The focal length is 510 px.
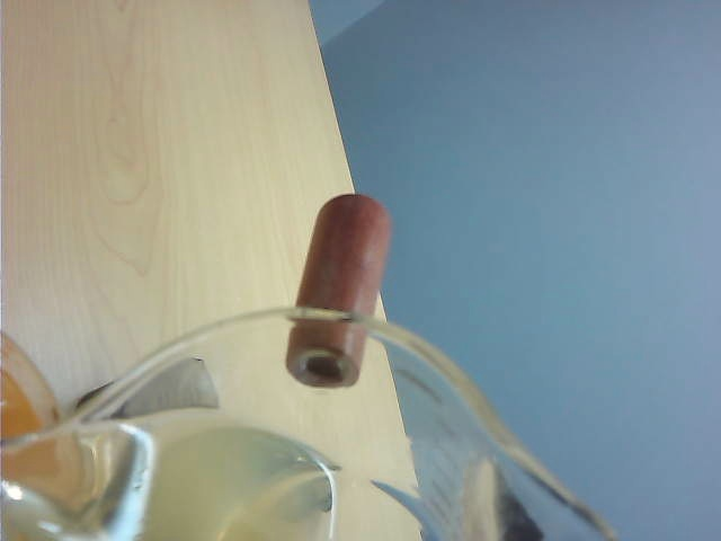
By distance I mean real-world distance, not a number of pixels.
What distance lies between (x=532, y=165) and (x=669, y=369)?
2.381ft

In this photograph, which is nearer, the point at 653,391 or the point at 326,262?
the point at 326,262

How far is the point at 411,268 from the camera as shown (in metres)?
1.847

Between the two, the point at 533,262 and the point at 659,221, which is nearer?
the point at 659,221

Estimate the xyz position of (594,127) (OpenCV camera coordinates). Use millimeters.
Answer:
(691, -429, 1566)

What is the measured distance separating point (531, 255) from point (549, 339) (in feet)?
0.872

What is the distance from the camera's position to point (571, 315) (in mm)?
1482

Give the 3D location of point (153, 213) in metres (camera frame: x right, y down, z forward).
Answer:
(-0.172, -0.044, 0.414)

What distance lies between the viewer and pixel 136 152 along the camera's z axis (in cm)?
42.3

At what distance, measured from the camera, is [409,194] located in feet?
6.358

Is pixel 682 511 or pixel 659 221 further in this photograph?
pixel 659 221

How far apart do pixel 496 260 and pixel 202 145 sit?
1.299 m

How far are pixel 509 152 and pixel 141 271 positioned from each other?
60.56 inches

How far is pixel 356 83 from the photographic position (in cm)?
227.2

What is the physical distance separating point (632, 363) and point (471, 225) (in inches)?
25.53

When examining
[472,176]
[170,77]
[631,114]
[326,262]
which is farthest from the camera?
[472,176]

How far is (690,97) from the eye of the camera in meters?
1.427

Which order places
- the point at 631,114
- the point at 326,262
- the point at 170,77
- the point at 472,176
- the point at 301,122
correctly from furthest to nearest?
the point at 472,176 > the point at 631,114 > the point at 301,122 > the point at 170,77 > the point at 326,262

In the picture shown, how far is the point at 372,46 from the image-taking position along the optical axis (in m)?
2.266

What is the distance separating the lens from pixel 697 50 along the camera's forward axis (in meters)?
1.441

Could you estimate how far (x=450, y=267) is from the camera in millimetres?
1756

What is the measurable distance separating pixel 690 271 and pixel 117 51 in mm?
1387

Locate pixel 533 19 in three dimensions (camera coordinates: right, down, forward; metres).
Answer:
(0.579, -0.867, 1.793)
